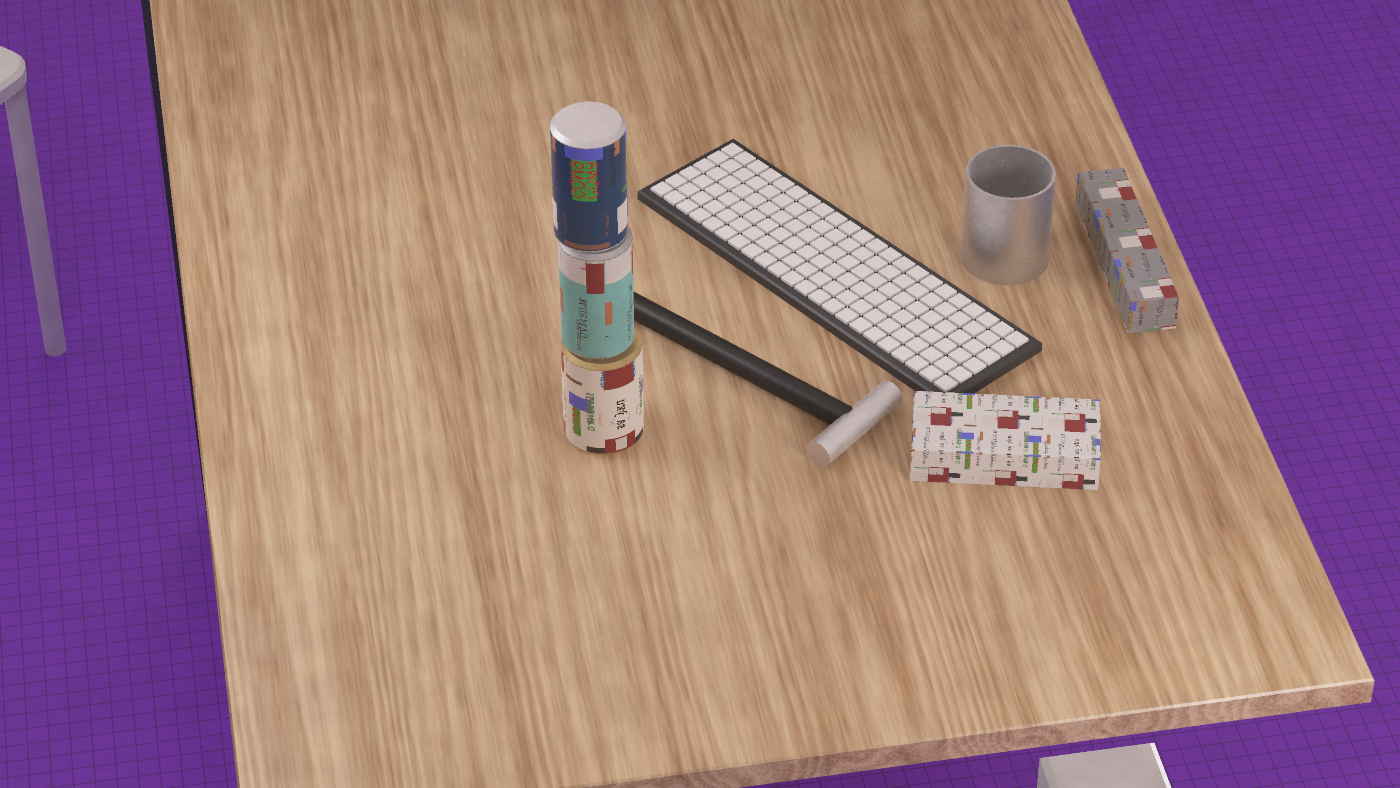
<question>Depth of the keyboard @ 839,272 from the viewer? Report lengths in meters. Roughly is fine. Number only.</question>
<answer>3.4</answer>
<question>Tell me which of the hammer @ 777,382 and the point at 407,6 is more distant from the lens.</question>
<answer>point at 407,6</answer>
<question>Tell me which of the box @ 1006,440 and the point at 1142,154 is more distant from the lens.</question>
<answer>point at 1142,154</answer>
<question>Estimate the camera's range to the point at 995,458. Report lengths in meters. Roughly is fine. Number only.</question>
<answer>3.2</answer>
<question>what is distance of the point at 1302,200 to the camera
Report lengths in meters. Roughly is fine. Number only.</question>
<answer>4.9</answer>
<question>How far away from the viewer does the point at 198,354 sit? Report lengths in meters. Roughly is fine. Number only.</question>
<answer>3.4</answer>
<question>What's the z-distance of the point at 240,322 from the camera? Report lengths in meters. Roughly is fine. Number only.</question>
<answer>3.4</answer>
